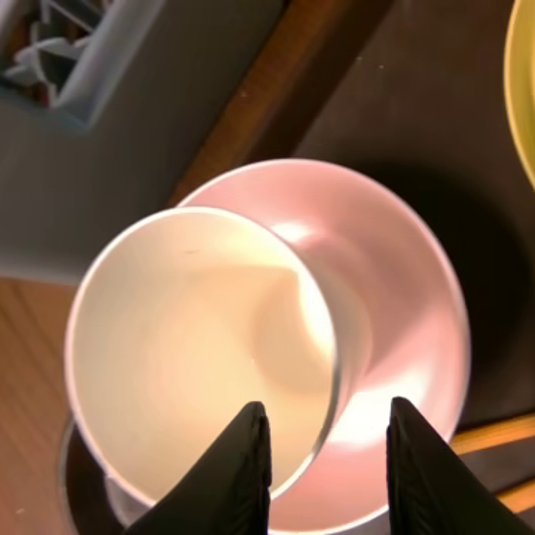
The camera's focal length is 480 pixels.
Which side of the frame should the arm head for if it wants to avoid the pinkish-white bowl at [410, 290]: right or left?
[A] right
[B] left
[B]

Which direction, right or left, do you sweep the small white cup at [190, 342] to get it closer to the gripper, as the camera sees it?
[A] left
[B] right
[B]

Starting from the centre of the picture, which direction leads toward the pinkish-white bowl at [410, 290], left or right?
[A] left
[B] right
[B]

